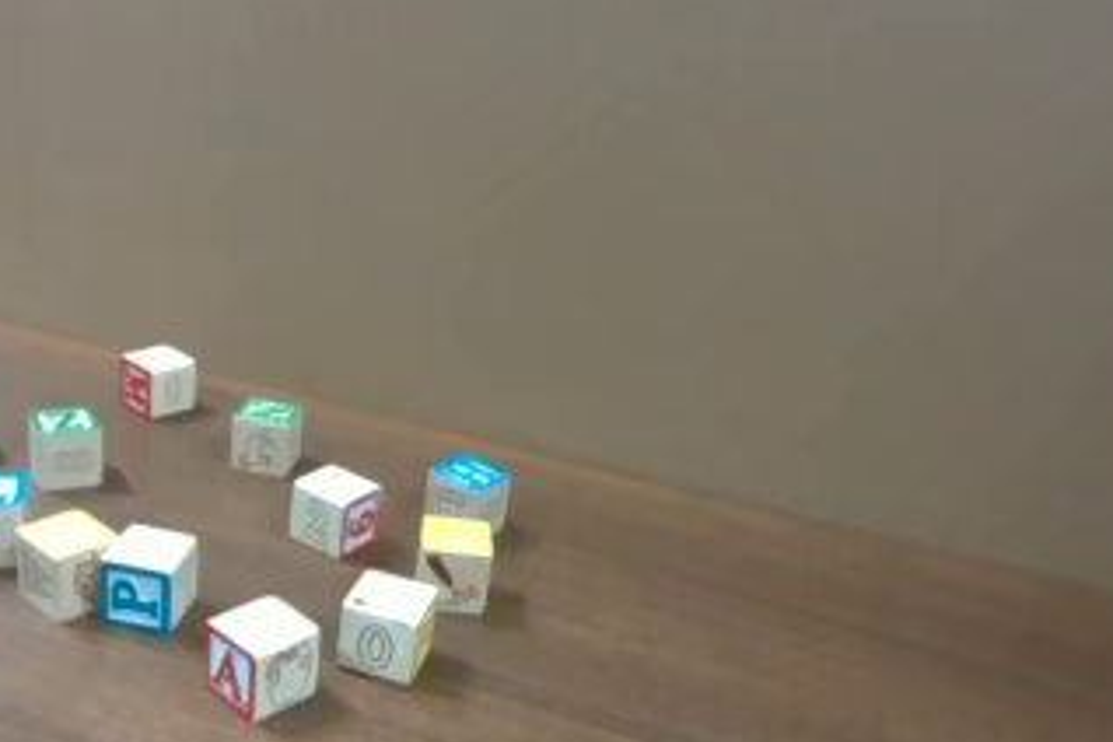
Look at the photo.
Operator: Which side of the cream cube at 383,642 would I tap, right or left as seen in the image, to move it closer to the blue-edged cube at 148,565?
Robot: Right
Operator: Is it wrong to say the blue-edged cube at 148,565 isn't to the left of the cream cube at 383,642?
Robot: Yes
